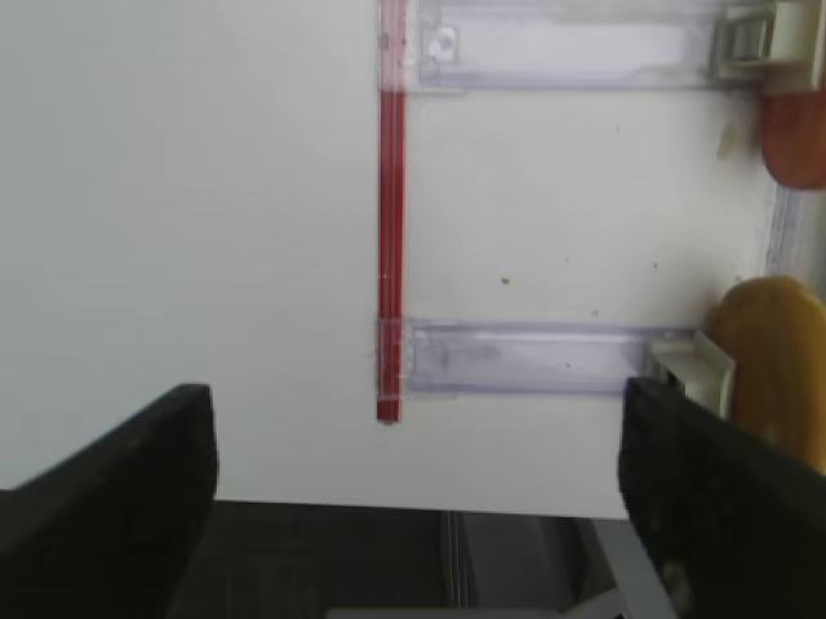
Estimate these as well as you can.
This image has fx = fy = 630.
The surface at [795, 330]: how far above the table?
73 millimeters

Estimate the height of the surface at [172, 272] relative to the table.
0 millimeters

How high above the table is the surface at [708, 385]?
46 millimeters

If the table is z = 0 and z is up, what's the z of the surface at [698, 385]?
45 millimeters

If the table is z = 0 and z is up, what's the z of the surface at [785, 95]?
31 millimeters

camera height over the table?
275 millimeters

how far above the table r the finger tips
165 millimeters

